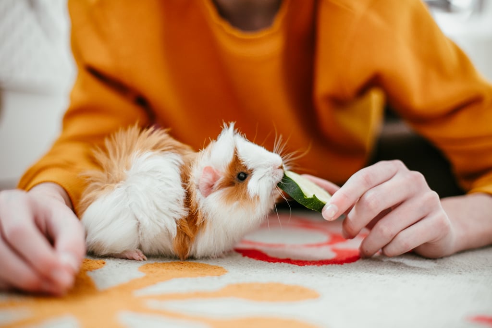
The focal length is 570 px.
- How far off is the green cucumber peel at 304,190 from whoever took this picture? Measure in cm.
- about 50.2 centimetres
- Straight-line distance, the green cucumber peel at 304,190 to the white and orange guinea pig at 176,194? Measure in cm.
- about 11.8 centimetres
- how far away is the white and orange guinea pig at 176,194 from the camera in this shot
Measure in cm.
- about 52.7 centimetres
- When you look at this picture and think about how far things are from the camera, which would you say is nearer, the spot at pixel 271,58 or the spot at pixel 116,152?
- the spot at pixel 116,152
- From this vantage point, how far off is the spot at pixel 445,67? Measure in cm.
- about 68.4 centimetres
- Distance of the spot at pixel 257,191 from the lens? Measure in cm.
- about 52.9 centimetres
